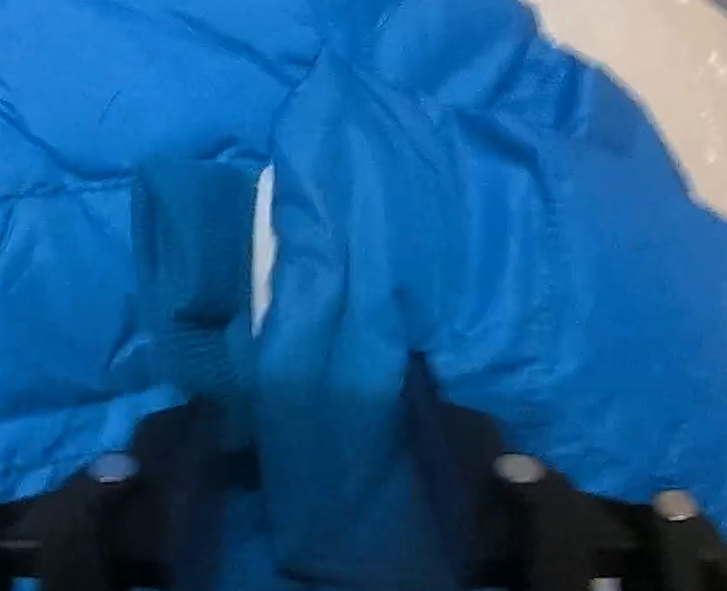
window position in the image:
No window in view
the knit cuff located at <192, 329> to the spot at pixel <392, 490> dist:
5.9 cm
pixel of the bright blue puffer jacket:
<9, 102>
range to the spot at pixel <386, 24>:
14.5 cm
